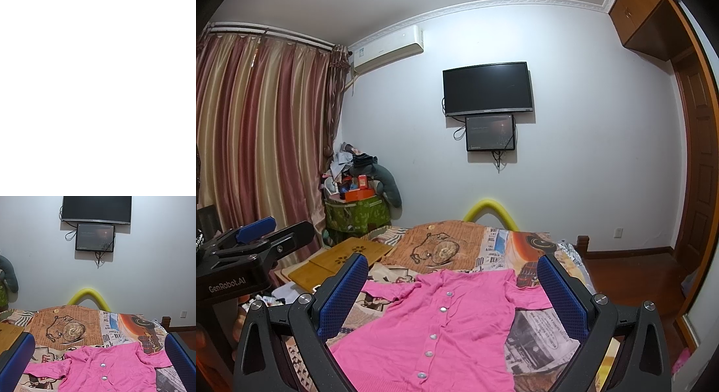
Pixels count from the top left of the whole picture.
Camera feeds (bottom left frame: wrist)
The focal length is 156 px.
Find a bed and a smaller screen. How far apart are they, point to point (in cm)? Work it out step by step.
Bed: at (74, 326), depth ~ 85.5 cm
Smaller screen: at (95, 238), depth ~ 153.8 cm
Gap in the image plane ~ 74.6 cm
Depth gap = 153.8 - 85.5 = 68.3 cm
Distance = sqrt(gap in the image plane**2 + depth gap**2) = sqrt(74.6**2 + 68.3**2) = 101.1 cm
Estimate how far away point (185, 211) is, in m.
1.551
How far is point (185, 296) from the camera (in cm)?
180.2
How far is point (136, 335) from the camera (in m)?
0.812
